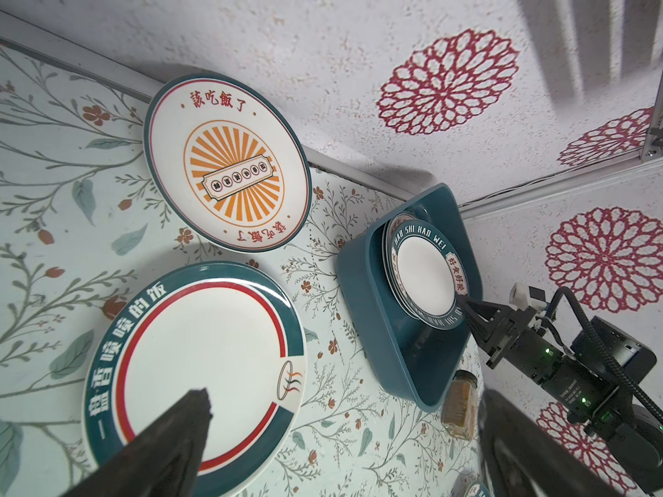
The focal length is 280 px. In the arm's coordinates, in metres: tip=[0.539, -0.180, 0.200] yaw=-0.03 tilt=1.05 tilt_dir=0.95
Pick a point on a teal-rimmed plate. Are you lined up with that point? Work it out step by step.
Teal-rimmed plate: at (210, 330)
Going straight down, the gripper lands at: (170, 374)
Offset right in the image ≈ 0.027 m
Offset up in the image ≈ 0.034 m
Image right, in the arm's axes = (cos(yaw), sin(yaw)) = (cos(-0.03), sin(-0.03)) = (1.000, -0.030)
Image up, in the arm's axes = (-sin(yaw), cos(yaw)) = (0.030, 1.000)
Move = offset right · image right + offset up · image up = 0.027 · (1.000, -0.030) + 0.034 · (0.030, 1.000) = (0.028, 0.033) m
Goal = tip + move = (0.539, -0.180) + (0.028, 0.033) = (0.567, -0.147) m
Length of the move = √(0.028² + 0.033²) = 0.043 m
Lined up (within 0.02 m)? 0.043 ≥ 0.02, so no
